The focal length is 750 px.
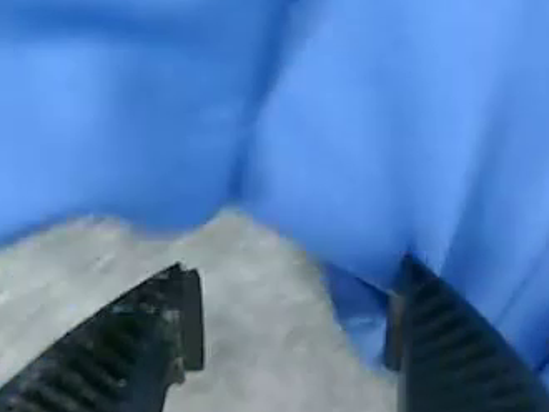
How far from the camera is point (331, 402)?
0.181 metres

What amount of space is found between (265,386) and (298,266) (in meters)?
0.034

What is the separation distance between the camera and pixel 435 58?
0.436 feet

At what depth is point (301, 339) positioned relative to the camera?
0.560 feet

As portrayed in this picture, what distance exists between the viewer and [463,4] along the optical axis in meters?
0.131

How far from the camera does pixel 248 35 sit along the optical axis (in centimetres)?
13.2

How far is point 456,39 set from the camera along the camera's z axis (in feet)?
0.434

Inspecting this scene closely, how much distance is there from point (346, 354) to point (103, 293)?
57 millimetres

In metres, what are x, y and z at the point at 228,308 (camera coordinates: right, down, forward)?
(-0.010, 0.022, 0.164)

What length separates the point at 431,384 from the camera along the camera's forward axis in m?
0.102

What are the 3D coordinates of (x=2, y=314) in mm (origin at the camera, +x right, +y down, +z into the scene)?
(-58, 23, 160)

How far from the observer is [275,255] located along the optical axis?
159mm

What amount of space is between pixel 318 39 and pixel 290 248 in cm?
4.6

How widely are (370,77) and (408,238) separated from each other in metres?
0.031

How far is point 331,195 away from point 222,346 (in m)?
0.051

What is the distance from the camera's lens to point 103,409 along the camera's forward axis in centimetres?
9.9

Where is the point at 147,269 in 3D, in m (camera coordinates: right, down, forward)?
(-0.027, 0.013, 0.158)

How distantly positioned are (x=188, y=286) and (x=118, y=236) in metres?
0.031
